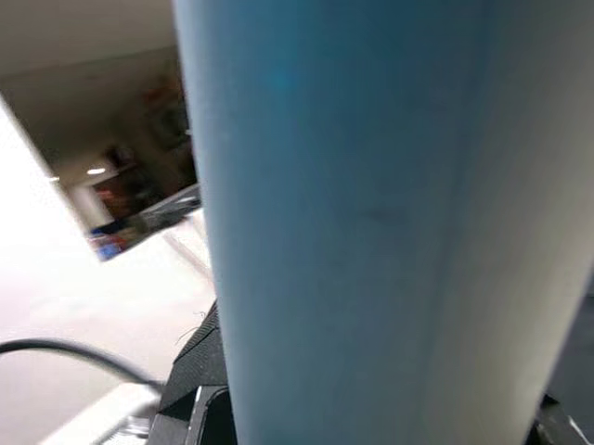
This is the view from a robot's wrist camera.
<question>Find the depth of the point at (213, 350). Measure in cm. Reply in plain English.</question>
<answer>Close to 7.1 cm.</answer>
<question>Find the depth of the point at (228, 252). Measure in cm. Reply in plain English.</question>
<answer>Close to 5.4 cm.</answer>
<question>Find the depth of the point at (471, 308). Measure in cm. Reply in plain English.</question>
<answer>Close to 4.8 cm.</answer>
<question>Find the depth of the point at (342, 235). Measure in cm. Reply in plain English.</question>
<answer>Close to 4.5 cm.</answer>
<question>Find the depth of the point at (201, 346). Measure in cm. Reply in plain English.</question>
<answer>Close to 7.2 cm.</answer>
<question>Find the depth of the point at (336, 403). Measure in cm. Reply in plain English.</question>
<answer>Close to 5.6 cm.</answer>
